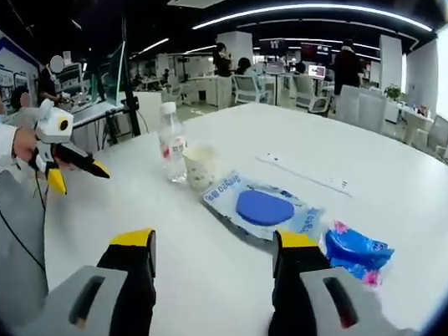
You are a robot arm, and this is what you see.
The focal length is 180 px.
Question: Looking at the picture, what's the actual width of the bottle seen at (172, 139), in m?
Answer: Approximately 0.054 m

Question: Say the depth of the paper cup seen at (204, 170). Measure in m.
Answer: Approximately 0.334 m

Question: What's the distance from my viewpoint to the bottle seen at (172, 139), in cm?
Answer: Approximately 34.6 cm

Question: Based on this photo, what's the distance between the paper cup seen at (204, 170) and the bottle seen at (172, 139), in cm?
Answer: Approximately 9.0 cm

